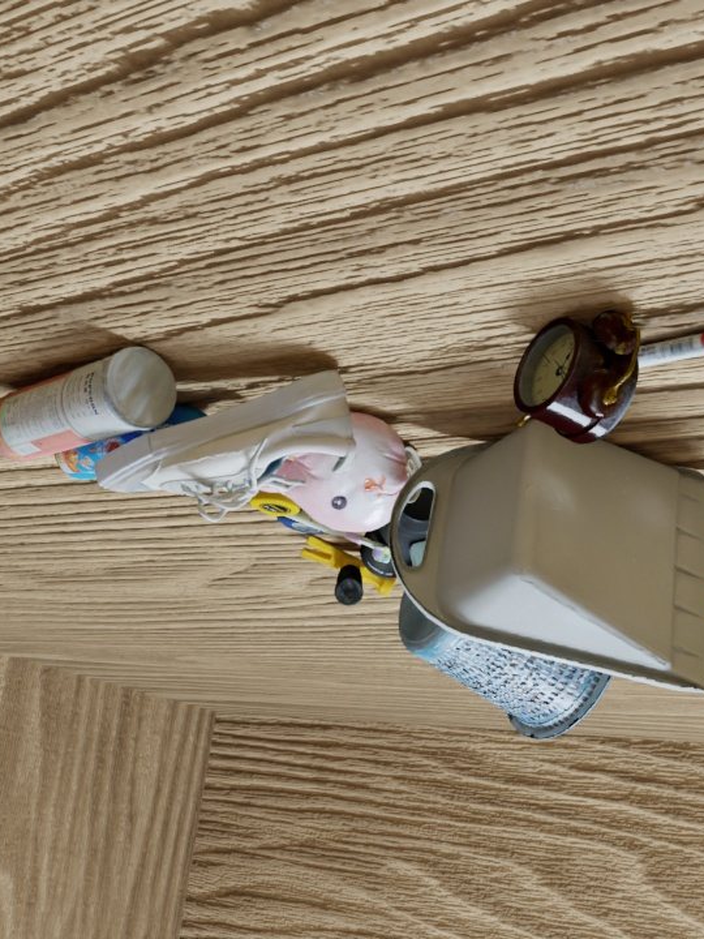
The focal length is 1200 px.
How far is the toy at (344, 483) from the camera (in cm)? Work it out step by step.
Endpoints: (281, 461), (388, 521)
Actual size ≈ 11.4 cm
Apparent size = √((388 - 281)² + (521 - 461)²) = 123 px
Distance from the camera = focal length · actual size / apparent size = 1200 · 11.4 / 123 = 111.2 cm
